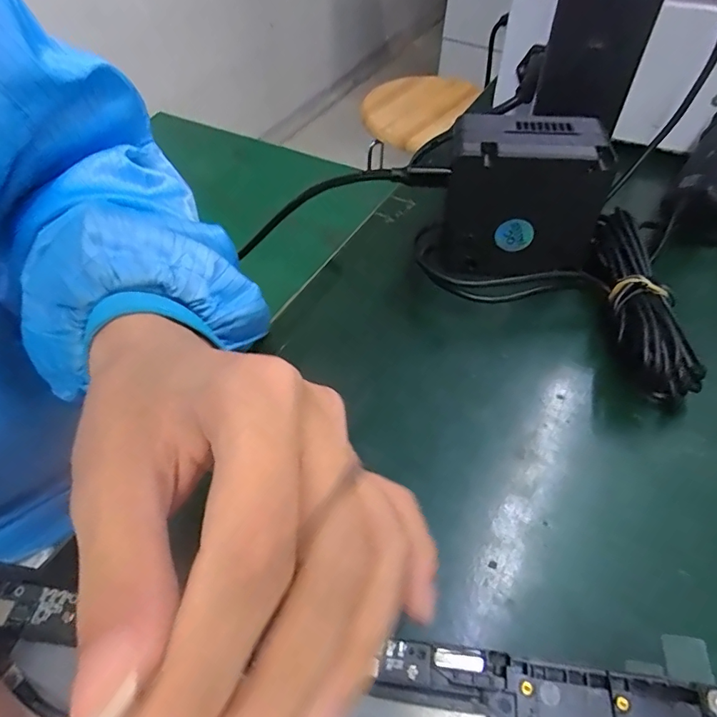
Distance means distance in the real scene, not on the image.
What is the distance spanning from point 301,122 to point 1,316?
6.149ft

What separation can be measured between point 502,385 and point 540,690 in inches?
5.31

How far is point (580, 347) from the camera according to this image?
0.240 m

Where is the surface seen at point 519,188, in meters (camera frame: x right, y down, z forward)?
(0.084, -0.088, 0.252)

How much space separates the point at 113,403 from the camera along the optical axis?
0.442 ft

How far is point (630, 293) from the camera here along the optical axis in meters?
0.234

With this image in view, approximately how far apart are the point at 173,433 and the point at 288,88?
1960 mm

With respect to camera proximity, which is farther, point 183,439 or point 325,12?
point 325,12

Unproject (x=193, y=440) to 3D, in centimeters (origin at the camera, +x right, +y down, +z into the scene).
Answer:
(-4.0, 2.0, 11.9)

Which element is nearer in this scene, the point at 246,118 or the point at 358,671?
the point at 358,671

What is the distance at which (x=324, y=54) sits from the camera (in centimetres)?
176.0

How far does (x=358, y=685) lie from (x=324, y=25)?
2.009 meters

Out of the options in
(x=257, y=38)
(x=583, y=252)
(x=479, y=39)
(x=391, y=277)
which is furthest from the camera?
(x=257, y=38)

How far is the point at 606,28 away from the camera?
0.776ft

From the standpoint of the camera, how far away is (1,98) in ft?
0.689

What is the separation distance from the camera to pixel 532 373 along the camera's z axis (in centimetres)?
23.3

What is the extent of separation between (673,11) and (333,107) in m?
1.826

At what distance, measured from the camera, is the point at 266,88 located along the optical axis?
1.777 metres

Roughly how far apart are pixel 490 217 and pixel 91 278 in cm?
20.7

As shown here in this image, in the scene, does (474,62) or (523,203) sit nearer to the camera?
(523,203)

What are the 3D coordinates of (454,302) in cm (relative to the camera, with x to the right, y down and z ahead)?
(5.3, -3.1, 26.6)

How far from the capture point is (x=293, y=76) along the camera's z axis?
5.758 ft

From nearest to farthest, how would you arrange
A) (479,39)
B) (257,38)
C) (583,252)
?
(583,252) → (479,39) → (257,38)
